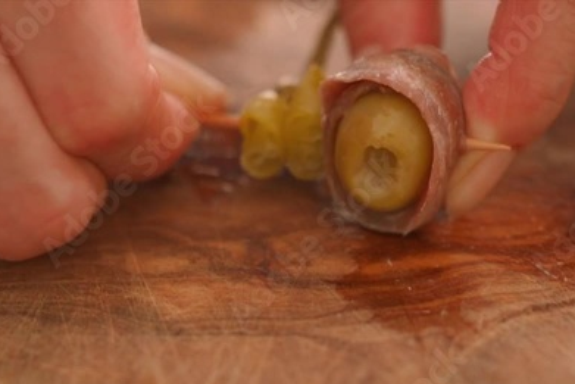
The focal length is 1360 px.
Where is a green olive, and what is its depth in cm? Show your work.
Location: (383, 152)
Edges: (380, 93), (387, 211)
Size in the image = √((387 - 380)² + (211 - 93)²) = 118 px
Physical size ≈ 1.9 cm
Depth = focal length × physical size / size in the image = 1360 × 1.9 / 118 = 21.9 cm
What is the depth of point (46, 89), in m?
0.206
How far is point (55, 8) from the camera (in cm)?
20.1
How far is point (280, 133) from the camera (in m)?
0.241
